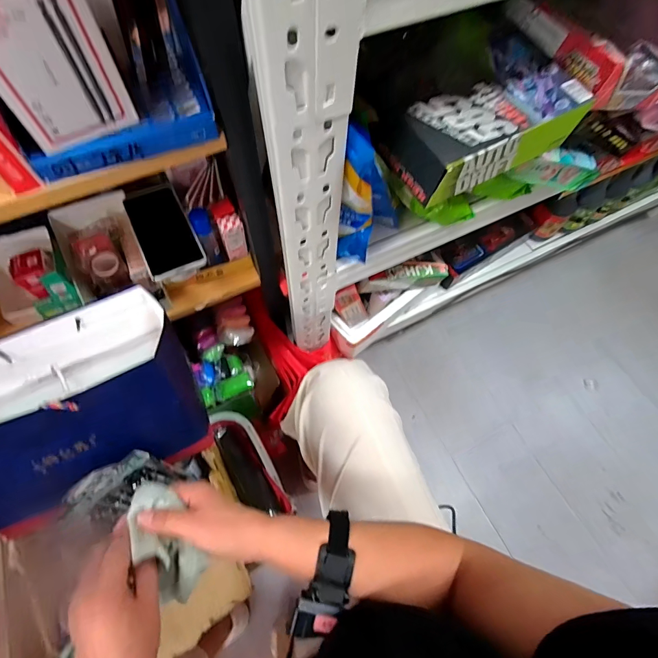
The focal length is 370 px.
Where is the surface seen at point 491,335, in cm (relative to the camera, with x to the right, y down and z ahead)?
(47.0, 1.8, 106.7)

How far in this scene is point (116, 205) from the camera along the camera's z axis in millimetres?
570

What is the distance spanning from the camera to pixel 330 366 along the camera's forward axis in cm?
58.2

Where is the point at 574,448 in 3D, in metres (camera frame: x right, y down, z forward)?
(0.641, 0.312, 0.968)

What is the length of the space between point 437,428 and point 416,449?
84 mm

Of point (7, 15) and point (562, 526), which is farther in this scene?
point (562, 526)

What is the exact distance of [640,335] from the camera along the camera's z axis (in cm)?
103.8

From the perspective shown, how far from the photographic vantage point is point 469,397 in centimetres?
103.0

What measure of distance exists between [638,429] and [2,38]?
4.437ft

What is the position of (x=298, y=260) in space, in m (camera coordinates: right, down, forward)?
(-0.040, -0.090, 0.489)

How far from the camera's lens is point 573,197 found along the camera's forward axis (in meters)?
0.916

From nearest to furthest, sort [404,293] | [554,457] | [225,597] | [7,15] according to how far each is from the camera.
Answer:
[7,15] → [225,597] → [404,293] → [554,457]

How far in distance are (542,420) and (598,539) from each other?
28.5cm

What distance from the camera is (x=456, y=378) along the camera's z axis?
1.046 meters

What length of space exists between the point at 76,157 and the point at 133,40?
11.9 cm

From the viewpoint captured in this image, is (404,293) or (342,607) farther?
(404,293)

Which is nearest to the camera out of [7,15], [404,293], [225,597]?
[7,15]

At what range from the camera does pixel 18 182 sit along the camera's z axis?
321mm

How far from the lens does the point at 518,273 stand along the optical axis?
42.21 inches

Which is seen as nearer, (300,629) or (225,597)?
(300,629)

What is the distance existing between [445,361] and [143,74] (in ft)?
3.060

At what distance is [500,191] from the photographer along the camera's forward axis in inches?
24.00

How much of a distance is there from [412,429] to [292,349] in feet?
1.476
